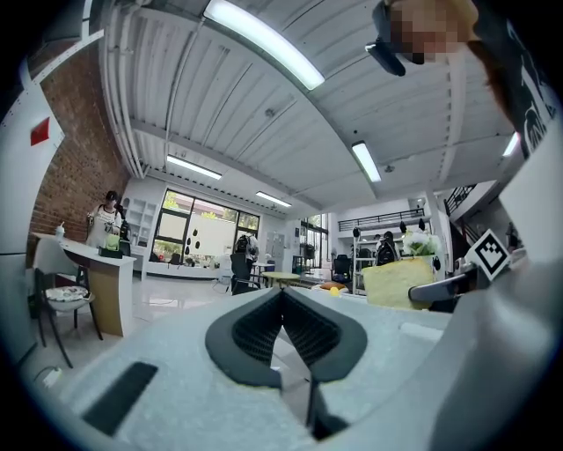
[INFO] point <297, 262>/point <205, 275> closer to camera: point <205, 275>
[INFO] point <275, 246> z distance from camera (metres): 5.06
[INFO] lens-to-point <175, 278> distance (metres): 3.14
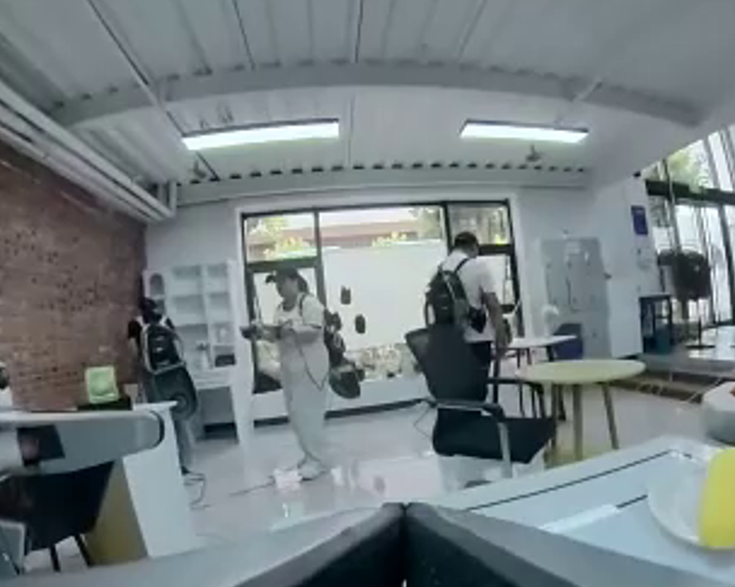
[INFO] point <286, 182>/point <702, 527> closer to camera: point <702, 527>
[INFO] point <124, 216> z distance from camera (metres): 3.69
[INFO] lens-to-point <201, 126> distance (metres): 3.11
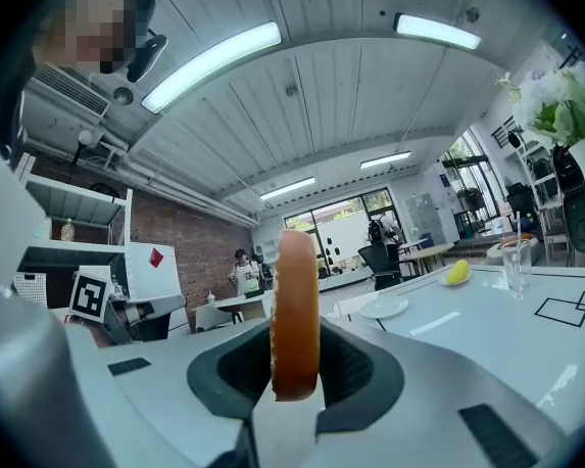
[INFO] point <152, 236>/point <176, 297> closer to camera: point <176, 297>
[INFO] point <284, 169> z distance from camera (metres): 2.91
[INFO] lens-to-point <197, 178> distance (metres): 2.58
